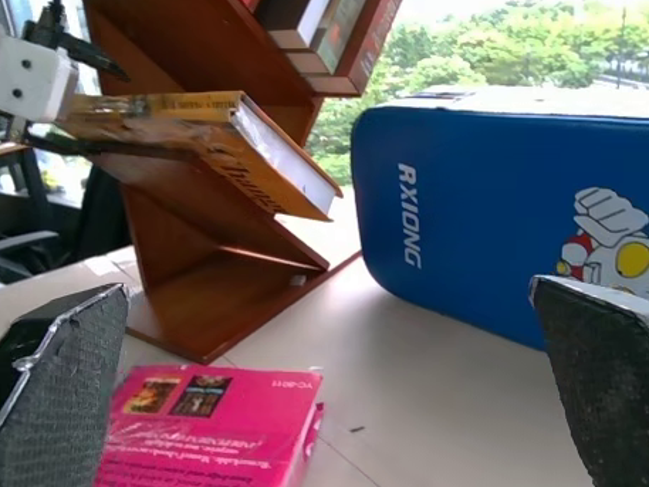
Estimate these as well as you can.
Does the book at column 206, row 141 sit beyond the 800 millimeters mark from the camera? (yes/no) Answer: No.
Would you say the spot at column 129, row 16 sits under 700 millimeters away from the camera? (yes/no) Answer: Yes.
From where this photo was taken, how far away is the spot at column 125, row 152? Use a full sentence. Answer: The spot at column 125, row 152 has a depth from the camera of 446 millimeters.
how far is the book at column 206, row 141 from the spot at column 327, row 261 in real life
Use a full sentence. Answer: The Euclidean distance from the spot at column 327, row 261 to the book at column 206, row 141 measures 245 millimeters.
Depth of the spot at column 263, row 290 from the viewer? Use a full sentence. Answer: The depth of the spot at column 263, row 290 is 579 millimeters.
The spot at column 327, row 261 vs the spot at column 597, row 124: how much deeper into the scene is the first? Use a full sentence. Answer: Along the optical axis, the spot at column 327, row 261 is offset behind the spot at column 597, row 124 by 246 millimeters.
